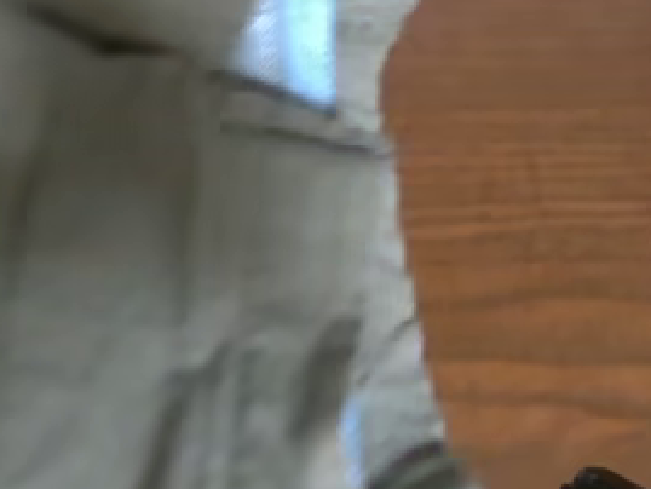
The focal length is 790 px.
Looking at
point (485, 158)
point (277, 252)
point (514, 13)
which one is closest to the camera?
point (277, 252)

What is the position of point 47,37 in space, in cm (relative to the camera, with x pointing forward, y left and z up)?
(26.2, 9.7, 7.3)

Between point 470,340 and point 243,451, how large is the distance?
0.10 meters

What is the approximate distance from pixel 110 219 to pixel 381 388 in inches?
4.33

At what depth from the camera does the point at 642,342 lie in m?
0.33

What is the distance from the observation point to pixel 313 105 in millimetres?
298

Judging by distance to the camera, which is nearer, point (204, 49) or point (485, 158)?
point (204, 49)

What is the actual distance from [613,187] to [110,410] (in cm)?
22.4

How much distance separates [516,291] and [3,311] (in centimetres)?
18.8

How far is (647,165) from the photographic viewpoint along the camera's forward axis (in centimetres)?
35.5

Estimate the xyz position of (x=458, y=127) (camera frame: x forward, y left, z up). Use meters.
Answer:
(0.322, -0.050, 0.046)

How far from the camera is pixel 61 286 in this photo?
243mm

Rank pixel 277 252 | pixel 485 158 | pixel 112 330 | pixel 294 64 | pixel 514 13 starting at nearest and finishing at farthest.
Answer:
pixel 112 330 < pixel 277 252 < pixel 294 64 < pixel 485 158 < pixel 514 13

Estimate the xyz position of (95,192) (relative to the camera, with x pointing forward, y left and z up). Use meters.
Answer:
(0.256, 0.077, 0.018)

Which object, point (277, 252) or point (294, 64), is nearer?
point (277, 252)

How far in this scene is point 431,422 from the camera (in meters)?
0.28

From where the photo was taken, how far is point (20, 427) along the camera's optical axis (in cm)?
22.8

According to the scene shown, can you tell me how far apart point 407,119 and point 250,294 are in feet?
0.32

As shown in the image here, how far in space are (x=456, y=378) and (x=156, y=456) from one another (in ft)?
0.37

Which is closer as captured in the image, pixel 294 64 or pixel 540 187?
pixel 294 64

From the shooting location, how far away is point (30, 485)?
225 millimetres

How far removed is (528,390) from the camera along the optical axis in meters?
0.30

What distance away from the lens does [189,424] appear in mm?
249
